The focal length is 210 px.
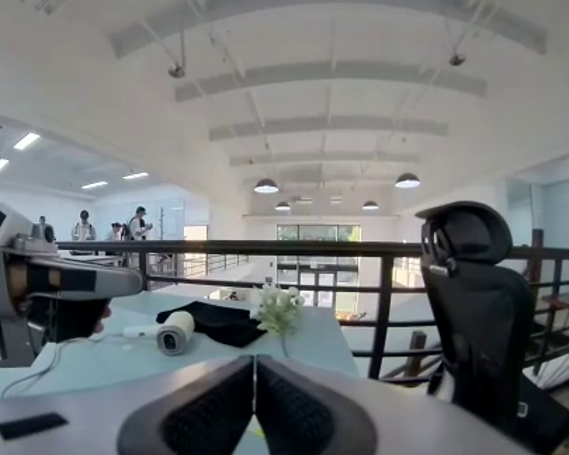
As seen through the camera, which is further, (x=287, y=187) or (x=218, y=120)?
(x=287, y=187)

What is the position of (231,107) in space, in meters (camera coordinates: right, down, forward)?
(-1.007, -2.412, 3.882)

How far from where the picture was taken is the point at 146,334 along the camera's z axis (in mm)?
421

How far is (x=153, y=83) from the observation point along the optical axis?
2.80 meters

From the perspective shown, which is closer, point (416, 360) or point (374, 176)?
point (416, 360)

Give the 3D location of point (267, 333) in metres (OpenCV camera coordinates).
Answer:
(-0.043, 0.296, 0.548)

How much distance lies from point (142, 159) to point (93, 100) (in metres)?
1.25

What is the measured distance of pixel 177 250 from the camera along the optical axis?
1121 millimetres

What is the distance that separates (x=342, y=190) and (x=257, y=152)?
287.5 centimetres

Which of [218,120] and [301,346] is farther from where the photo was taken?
[218,120]

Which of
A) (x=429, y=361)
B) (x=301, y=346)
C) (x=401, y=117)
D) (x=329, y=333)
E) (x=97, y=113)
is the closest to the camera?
(x=301, y=346)

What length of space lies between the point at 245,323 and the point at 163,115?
162.72 inches

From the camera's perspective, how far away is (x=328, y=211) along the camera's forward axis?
671.8cm

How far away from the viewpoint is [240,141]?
16.285 ft

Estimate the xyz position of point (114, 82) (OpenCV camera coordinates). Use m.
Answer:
(-2.251, -2.089, 2.101)

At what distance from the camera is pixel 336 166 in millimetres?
6187

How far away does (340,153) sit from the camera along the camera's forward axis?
18.396 feet

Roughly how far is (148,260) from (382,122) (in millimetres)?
5076

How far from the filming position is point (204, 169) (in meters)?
4.95

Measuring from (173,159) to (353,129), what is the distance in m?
3.82

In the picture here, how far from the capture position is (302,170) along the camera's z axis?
632.9cm

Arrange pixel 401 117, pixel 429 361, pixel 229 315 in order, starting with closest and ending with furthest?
pixel 229 315 < pixel 429 361 < pixel 401 117

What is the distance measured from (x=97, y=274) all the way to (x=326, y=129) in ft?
16.45
